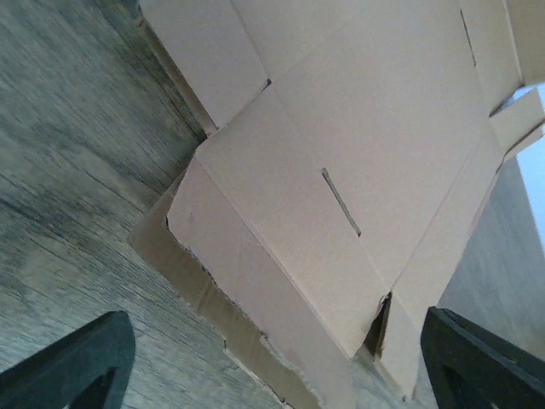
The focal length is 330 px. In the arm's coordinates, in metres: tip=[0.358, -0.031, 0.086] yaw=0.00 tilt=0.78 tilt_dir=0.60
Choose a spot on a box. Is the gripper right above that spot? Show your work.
Box: pixel (329, 204)
Going straight down, the gripper lands at: (202, 293)
Offset right in the image ≈ 0.105 m
Offset up in the image ≈ 0.032 m
Image right, in the arm's axes = (cos(yaw), sin(yaw)) = (cos(0.00), sin(0.00)) = (1.000, 0.000)
Image up, in the arm's axes = (-sin(yaw), cos(yaw)) = (0.000, 1.000)
Move = offset right × image right + offset up × image up = 0.105 × (1.000, 0.000) + 0.032 × (0.000, 1.000) = (0.105, 0.032) m
New position = tip + move = (0.358, -0.031) + (0.105, 0.032) = (0.463, 0.001) m
Distance to move = √(0.105² + 0.032²) = 0.110 m
Lined up (within 0.02 m)? 0.110 ≥ 0.02, so no
